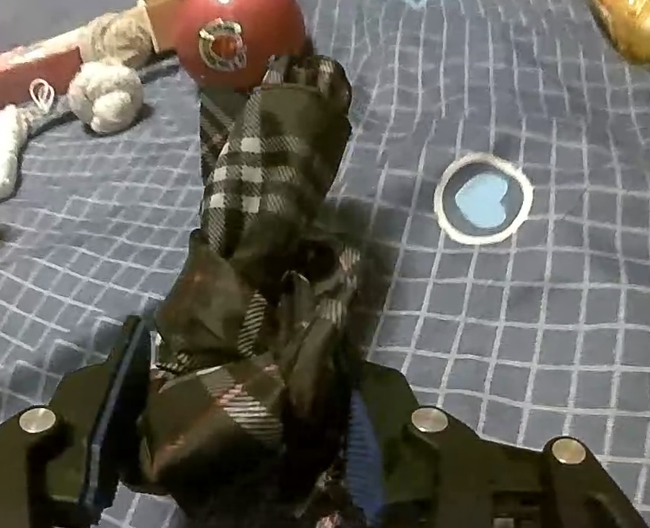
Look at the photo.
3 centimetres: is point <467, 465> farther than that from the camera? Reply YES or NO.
YES
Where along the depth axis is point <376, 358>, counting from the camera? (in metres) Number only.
0.143
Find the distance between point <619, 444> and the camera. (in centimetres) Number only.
11.1
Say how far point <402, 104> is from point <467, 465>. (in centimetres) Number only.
18.8
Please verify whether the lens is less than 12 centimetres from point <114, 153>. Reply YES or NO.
NO
